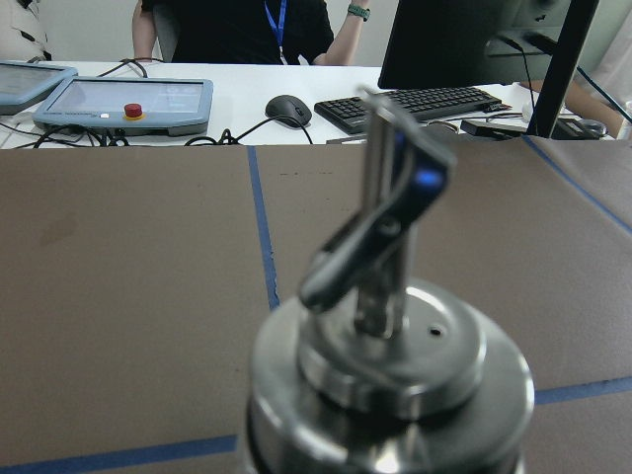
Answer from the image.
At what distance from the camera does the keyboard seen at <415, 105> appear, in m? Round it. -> 1.00 meters, roughly.
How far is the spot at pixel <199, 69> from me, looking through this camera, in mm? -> Close to 1117 millimeters.
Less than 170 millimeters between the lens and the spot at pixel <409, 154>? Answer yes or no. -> yes
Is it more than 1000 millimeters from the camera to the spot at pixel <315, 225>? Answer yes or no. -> no
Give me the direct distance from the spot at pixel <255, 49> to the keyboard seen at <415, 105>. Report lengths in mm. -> The distance is about 638 millimeters.
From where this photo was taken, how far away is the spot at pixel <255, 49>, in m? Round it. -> 1.40 meters from the camera.
